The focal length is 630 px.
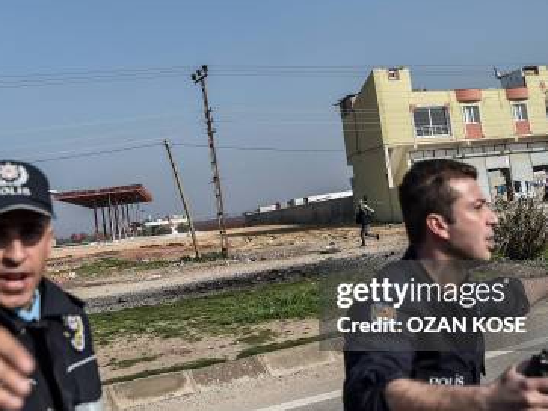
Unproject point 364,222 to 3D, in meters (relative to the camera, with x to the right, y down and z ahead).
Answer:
(3.82, 0.74, 26.89)

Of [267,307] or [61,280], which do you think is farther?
[61,280]

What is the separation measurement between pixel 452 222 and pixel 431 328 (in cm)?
36

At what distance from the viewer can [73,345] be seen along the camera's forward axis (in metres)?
1.71

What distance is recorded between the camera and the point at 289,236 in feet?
135

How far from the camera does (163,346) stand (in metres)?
8.26

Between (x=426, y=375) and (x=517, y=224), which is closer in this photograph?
(x=426, y=375)

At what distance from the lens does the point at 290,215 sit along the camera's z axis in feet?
209

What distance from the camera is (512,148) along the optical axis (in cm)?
4710

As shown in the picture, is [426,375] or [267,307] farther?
[267,307]

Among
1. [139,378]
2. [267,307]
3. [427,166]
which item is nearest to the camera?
[427,166]

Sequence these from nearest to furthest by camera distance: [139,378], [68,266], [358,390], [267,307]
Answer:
[358,390], [139,378], [267,307], [68,266]

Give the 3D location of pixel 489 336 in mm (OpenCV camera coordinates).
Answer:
(617, 375, 1840)

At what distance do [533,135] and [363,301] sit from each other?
4929 centimetres

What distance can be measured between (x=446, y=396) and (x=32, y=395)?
3.32 feet

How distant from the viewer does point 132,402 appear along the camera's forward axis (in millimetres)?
5798

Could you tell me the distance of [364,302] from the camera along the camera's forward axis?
1.73 metres

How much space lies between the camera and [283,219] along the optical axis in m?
66.7

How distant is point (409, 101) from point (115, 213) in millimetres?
29394

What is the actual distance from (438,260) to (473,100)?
155 ft

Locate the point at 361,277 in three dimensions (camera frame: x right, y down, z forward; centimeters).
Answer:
(24, 20, 178)

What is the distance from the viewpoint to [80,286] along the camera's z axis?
70.0 ft

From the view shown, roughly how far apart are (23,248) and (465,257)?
1273 millimetres
